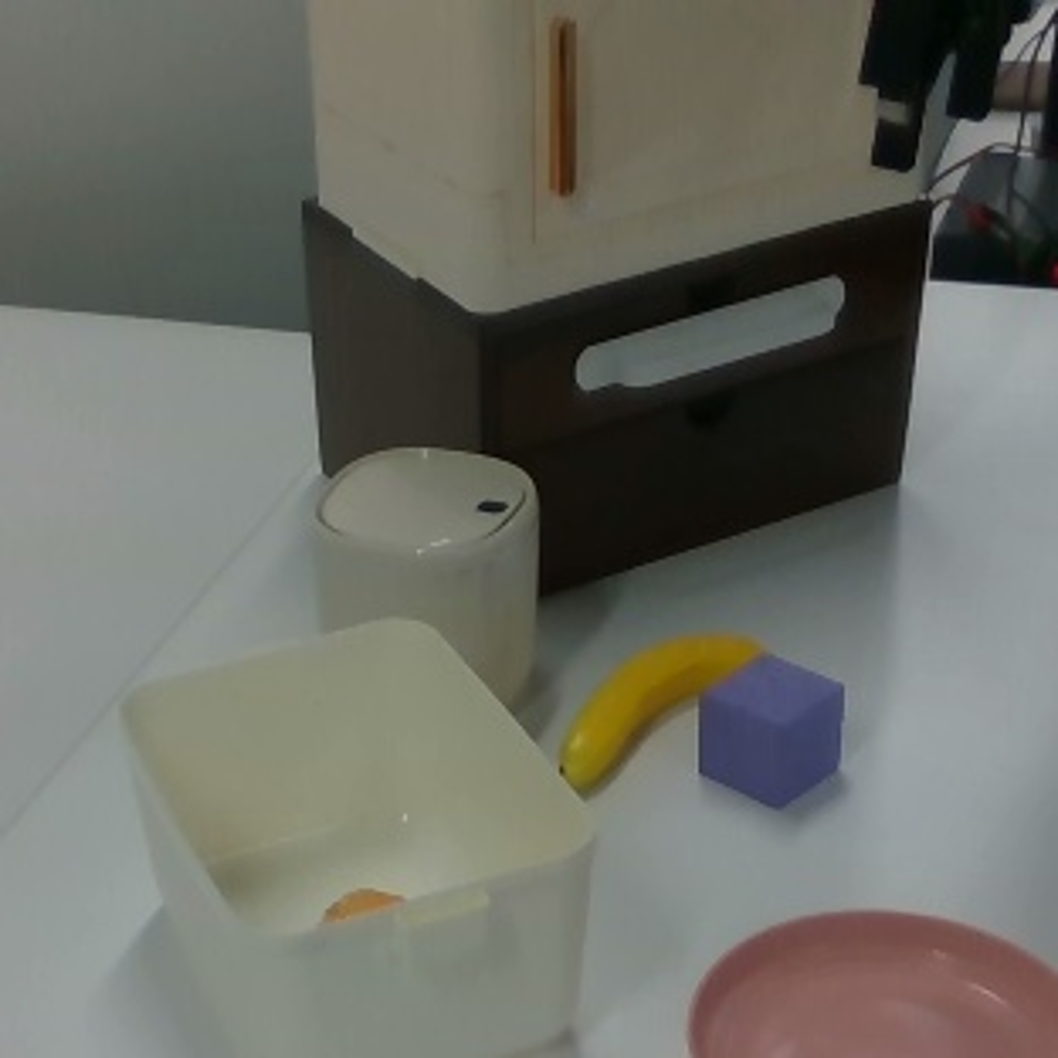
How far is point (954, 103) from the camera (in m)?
1.100
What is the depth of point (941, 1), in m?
0.998
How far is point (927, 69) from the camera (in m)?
1.003
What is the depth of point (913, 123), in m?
1.022
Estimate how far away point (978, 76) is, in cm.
108.5
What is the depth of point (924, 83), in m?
1.005
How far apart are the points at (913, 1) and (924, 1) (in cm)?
0.5
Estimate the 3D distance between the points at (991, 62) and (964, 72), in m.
0.016
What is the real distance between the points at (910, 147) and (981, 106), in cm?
9.3
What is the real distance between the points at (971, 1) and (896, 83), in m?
0.058
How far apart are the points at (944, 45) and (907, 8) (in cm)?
3.7
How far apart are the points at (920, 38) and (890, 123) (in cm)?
4.9
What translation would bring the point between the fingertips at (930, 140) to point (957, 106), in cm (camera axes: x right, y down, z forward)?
2.2, -2.7, 2.6
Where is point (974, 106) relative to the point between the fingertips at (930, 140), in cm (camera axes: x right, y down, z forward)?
2.9, -2.5, 2.1
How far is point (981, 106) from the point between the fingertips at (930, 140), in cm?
4.4
